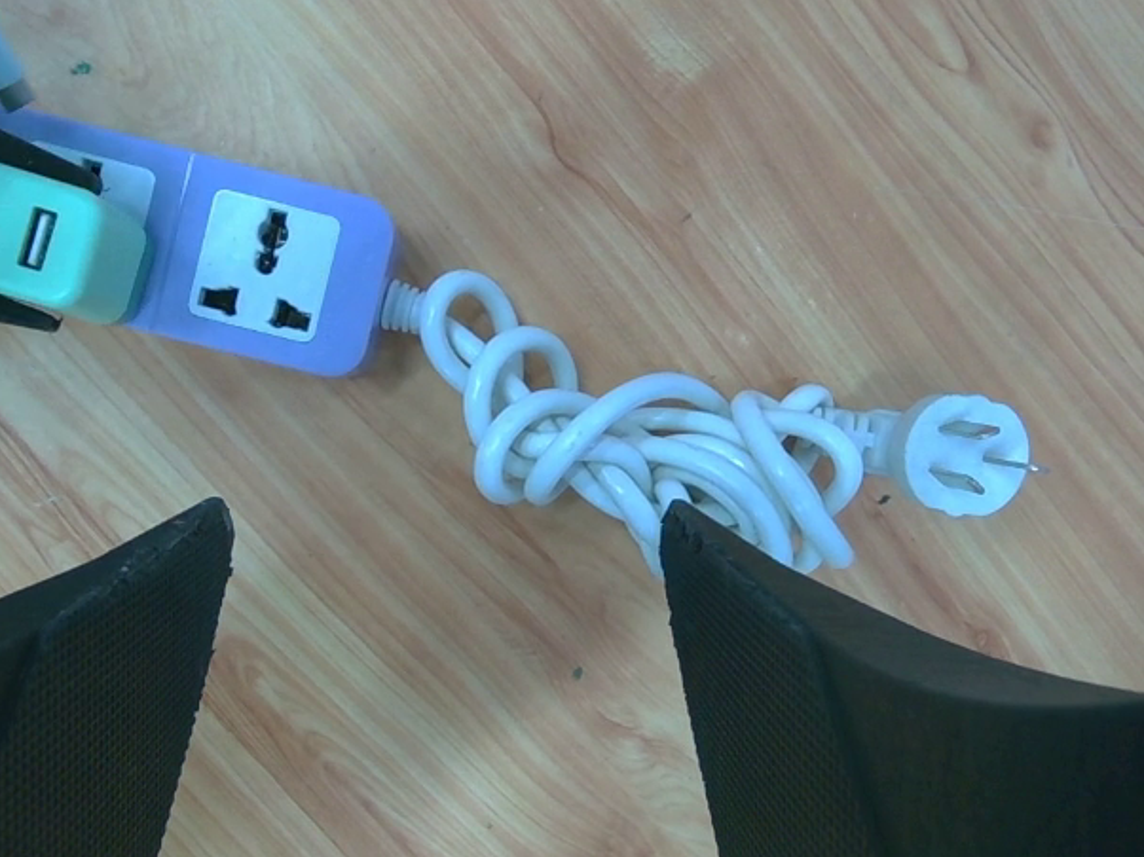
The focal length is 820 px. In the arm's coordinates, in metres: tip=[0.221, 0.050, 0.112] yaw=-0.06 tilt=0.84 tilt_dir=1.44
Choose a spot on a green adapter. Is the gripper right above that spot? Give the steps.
Green adapter: pixel (44, 245)
Spot straight below the gripper: (431, 466)
Gap right in the picture ≈ -0.080 m
Gap up in the picture ≈ 0.053 m
Picture right, in the arm's axes = (cos(yaw), sin(yaw)) = (cos(-0.06), sin(-0.06)) = (0.998, -0.060)
Picture up, in the arm's axes = (-sin(yaw), cos(yaw)) = (0.060, 0.998)
Move = gap right × picture right + gap up × picture up = -0.080 × (0.998, -0.060) + 0.053 × (0.060, 0.998) = (-0.077, 0.058) m
Target = tip + move = (0.221, 0.050) + (-0.077, 0.058) = (0.144, 0.108) m
Length of the move = √((-0.077)² + 0.058²) = 0.096 m
Lined up (within 0.02 m)? 0.096 ≥ 0.02, so no
